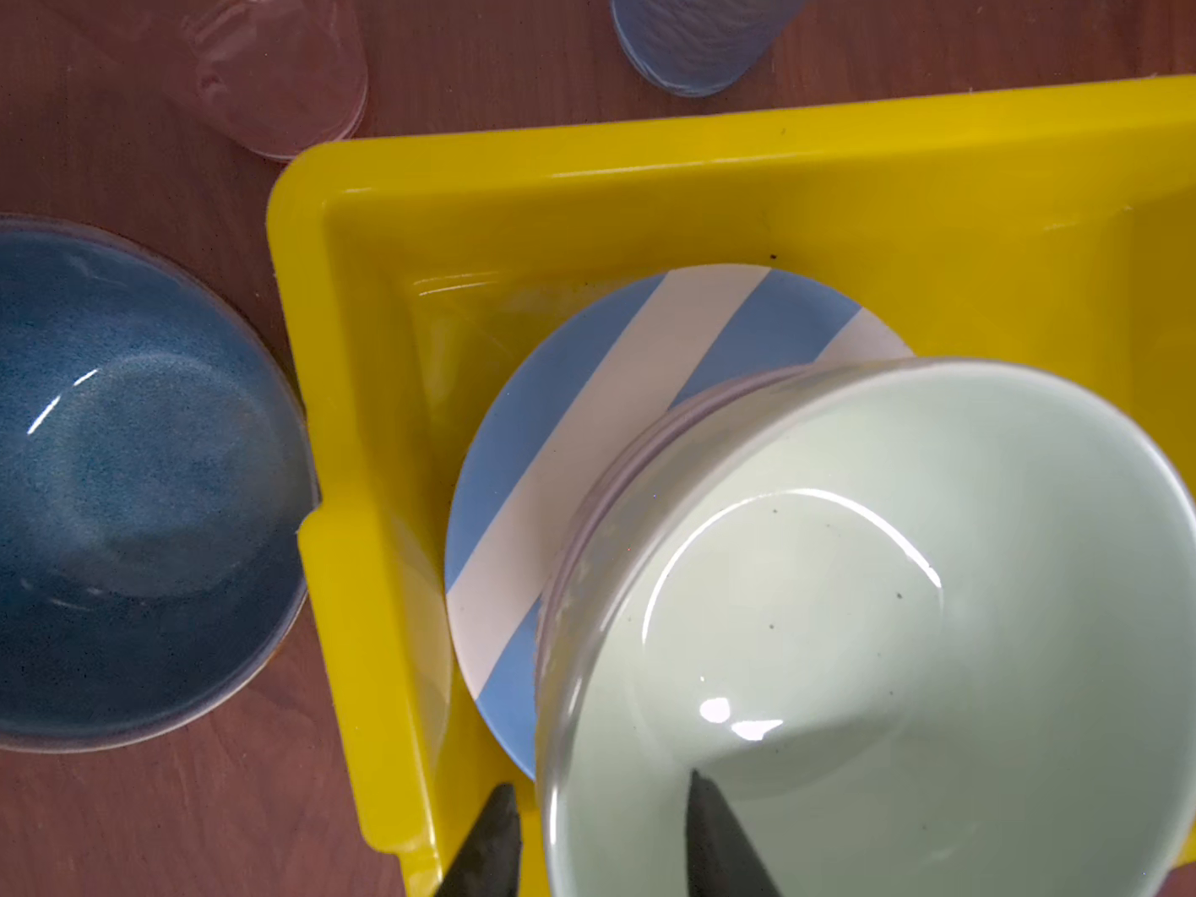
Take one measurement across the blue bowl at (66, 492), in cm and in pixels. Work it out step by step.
Real span ≈ 14.2 cm
Opposite edges: (62, 223), (62, 749)
Span in the image = 749 - 223 = 526 px
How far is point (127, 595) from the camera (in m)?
0.219
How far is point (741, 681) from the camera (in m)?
0.152
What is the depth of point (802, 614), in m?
0.153
